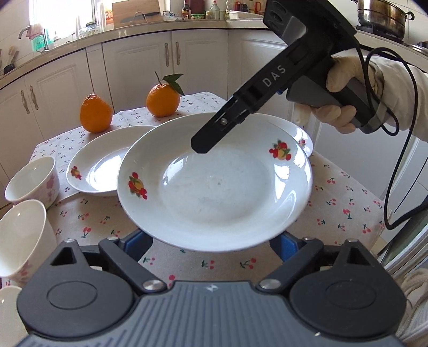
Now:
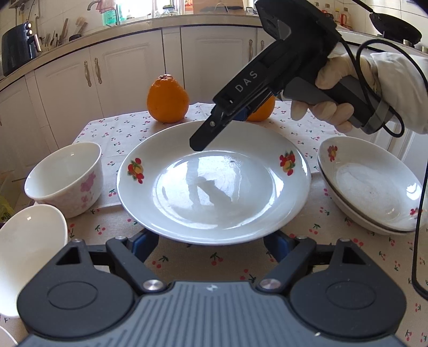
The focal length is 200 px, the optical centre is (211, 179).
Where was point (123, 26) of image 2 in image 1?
[53, 51]
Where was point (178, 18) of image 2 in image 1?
[101, 35]
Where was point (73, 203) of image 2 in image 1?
[42, 198]
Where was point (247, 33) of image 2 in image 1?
[163, 37]
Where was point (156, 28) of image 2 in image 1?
[82, 48]
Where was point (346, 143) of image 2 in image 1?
hidden
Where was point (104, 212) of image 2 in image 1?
[64, 202]
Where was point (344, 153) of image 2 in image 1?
hidden
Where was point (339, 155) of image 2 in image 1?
hidden
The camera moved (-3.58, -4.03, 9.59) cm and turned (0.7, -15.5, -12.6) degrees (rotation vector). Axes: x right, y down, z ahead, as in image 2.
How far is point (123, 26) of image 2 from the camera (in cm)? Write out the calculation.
Match in image 1: (53, 51)
Lens distortion: too large to triangulate
Estimated depth ≈ 62.9 cm
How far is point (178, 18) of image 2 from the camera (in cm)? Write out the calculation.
Match in image 1: (101, 35)
Lens distortion: too large to triangulate
Estimated depth ≈ 66.0 cm
